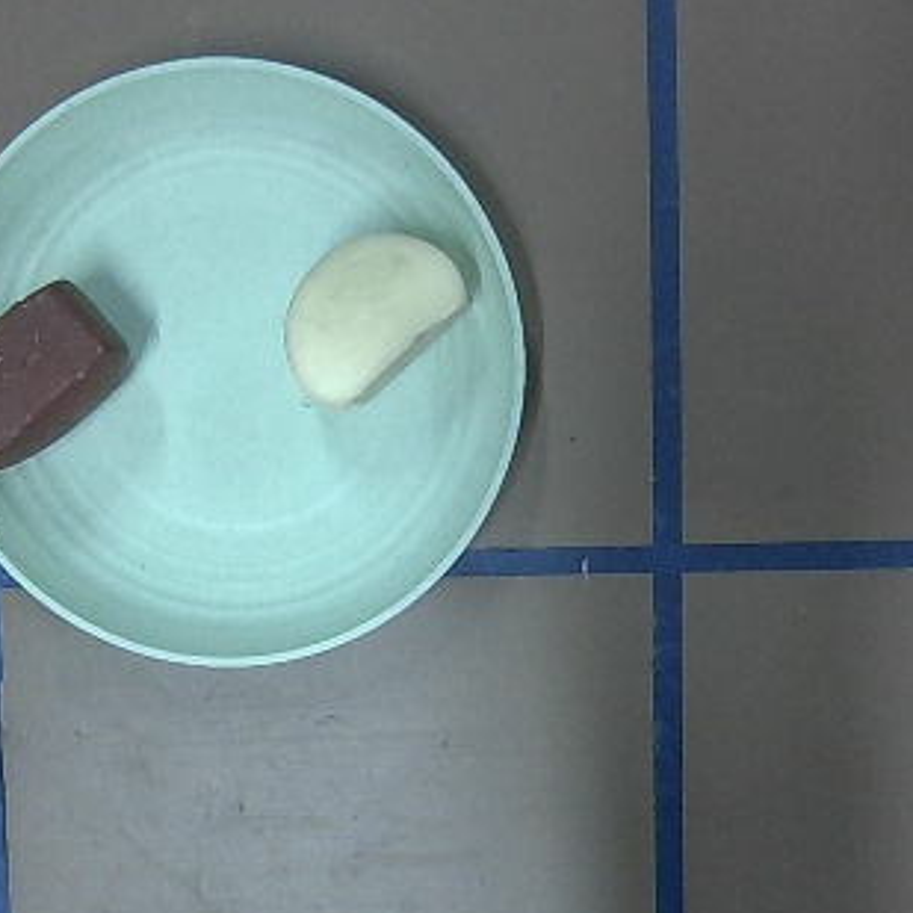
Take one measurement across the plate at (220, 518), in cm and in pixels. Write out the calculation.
Actual size ≈ 19.7 cm
Edge pixels: (224, 60), (224, 663)
Size in the image = 663 − 60 = 603 px
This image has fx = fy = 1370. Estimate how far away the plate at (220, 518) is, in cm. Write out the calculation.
Depth = focal length × actual size / size in the image = 1370 × 19.7 / 603 = 44.8 cm
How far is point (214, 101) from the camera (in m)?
0.452
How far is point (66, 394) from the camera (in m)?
0.434
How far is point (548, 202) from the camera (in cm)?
46.6
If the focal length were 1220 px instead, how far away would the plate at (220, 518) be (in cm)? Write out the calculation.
Depth = focal length × actual size / size in the image = 1220 × 19.7 / 603 = 39.9 cm
